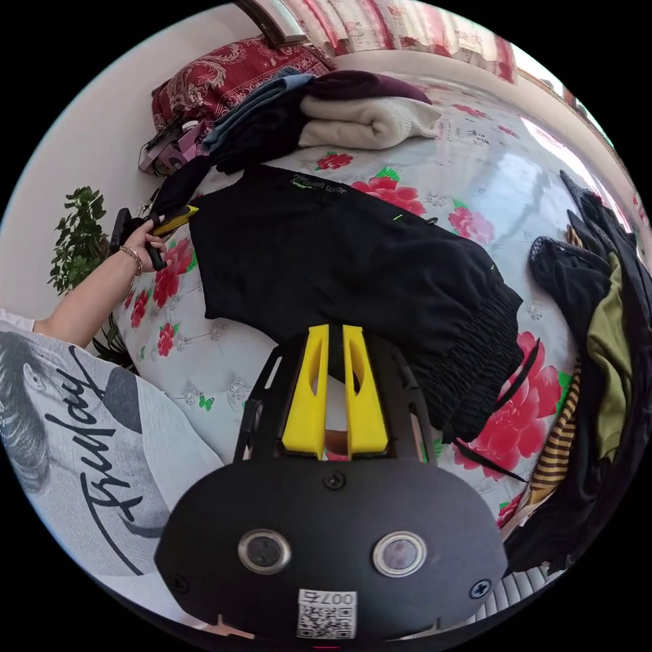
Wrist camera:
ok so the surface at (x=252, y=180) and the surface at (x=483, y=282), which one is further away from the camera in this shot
surface at (x=252, y=180)
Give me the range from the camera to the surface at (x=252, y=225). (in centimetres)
30.9
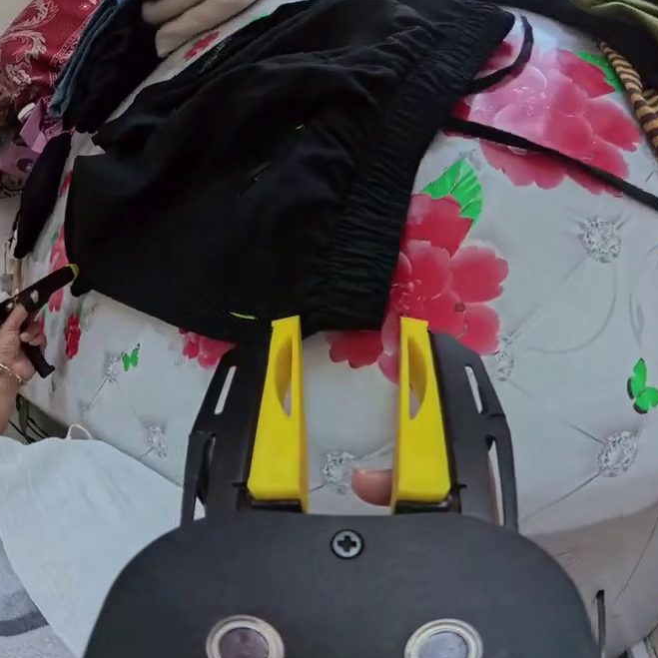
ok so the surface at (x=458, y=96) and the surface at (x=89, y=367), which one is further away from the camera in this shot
surface at (x=89, y=367)
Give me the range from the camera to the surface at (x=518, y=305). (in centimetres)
14.4
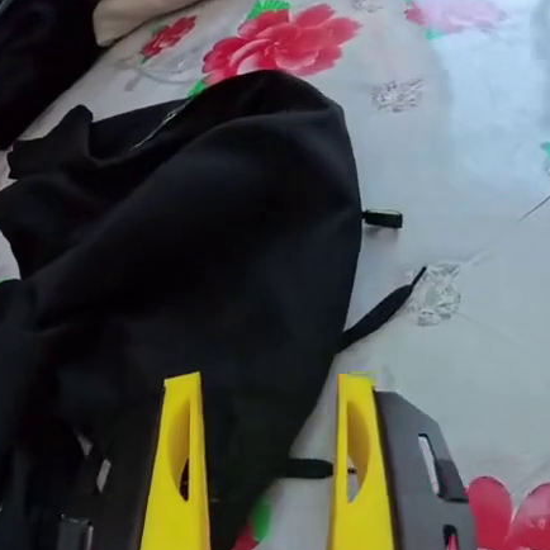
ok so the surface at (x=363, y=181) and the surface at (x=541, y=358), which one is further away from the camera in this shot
surface at (x=363, y=181)
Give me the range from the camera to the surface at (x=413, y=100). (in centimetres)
21.6
